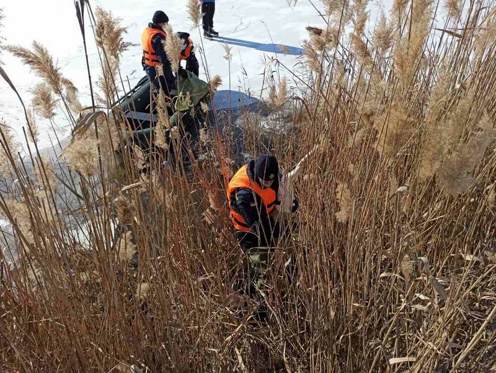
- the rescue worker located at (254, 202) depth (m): 4.20
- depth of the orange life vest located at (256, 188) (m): 4.22
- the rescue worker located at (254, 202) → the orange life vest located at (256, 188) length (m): 0.11
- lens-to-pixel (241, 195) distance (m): 4.20
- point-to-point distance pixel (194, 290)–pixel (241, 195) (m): 1.00
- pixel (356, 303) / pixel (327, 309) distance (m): 0.18
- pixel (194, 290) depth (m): 3.45
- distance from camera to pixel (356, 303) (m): 3.07
